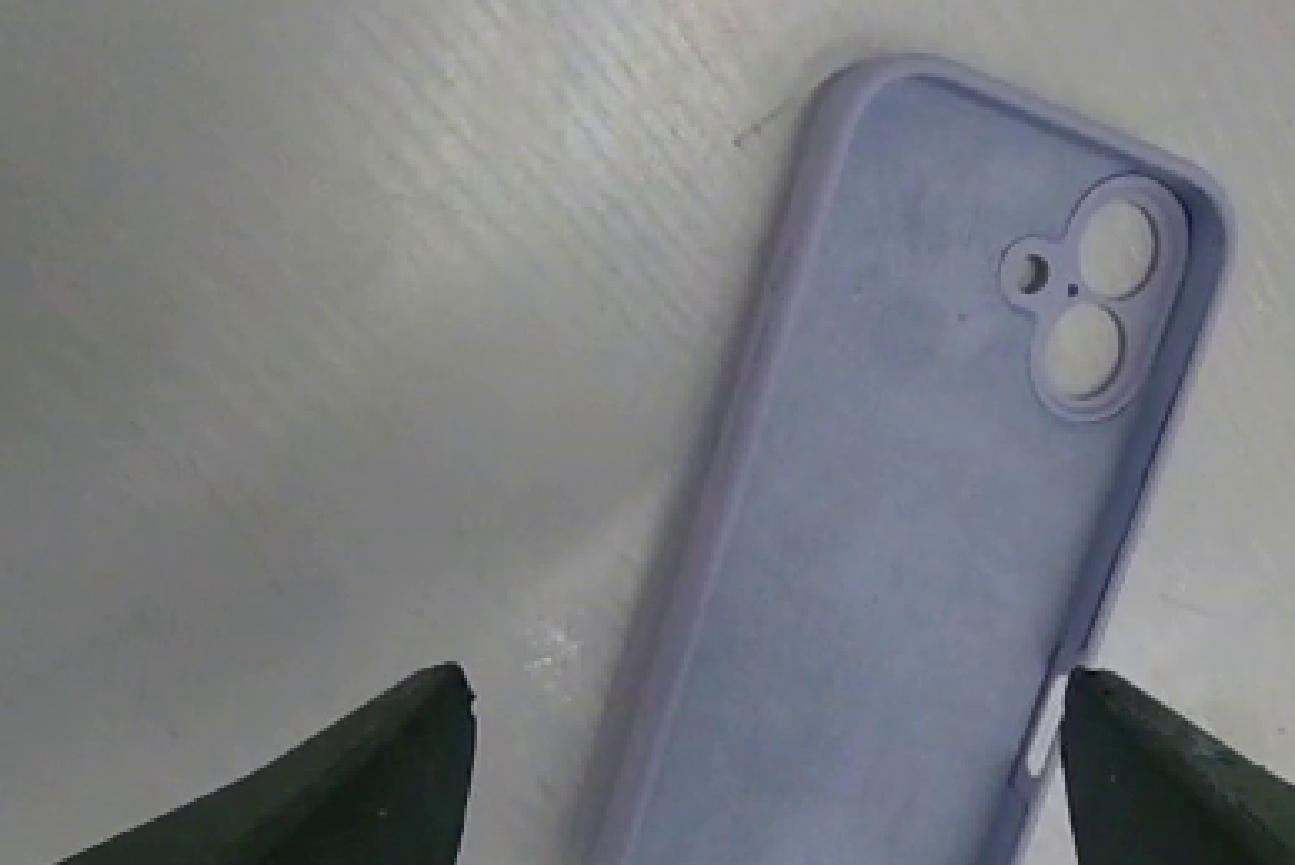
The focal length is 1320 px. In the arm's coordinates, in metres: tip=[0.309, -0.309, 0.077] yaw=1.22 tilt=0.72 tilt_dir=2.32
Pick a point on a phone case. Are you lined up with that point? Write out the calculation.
Phone case: pixel (916, 512)
Where the gripper would land, going straight down: (626, 571)
Offset right in the picture ≈ 0.050 m
Offset up in the picture ≈ 0.004 m
Picture right, in the arm's axes = (cos(yaw), sin(yaw)) = (cos(1.22), sin(1.22)) = (0.344, 0.939)
Picture up, in the arm's axes = (-sin(yaw), cos(yaw)) = (-0.939, 0.344)
Move = offset right × picture right + offset up × picture up = 0.050 × (0.344, 0.939) + 0.004 × (-0.939, 0.344) = (0.013, 0.048) m
Goal = tip + move = (0.309, -0.309) + (0.013, 0.048) = (0.322, -0.261) m
Distance to move = √(0.013² + 0.048²) = 0.050 m
Lined up (within 0.02 m)? 0.050 ≥ 0.02, so no
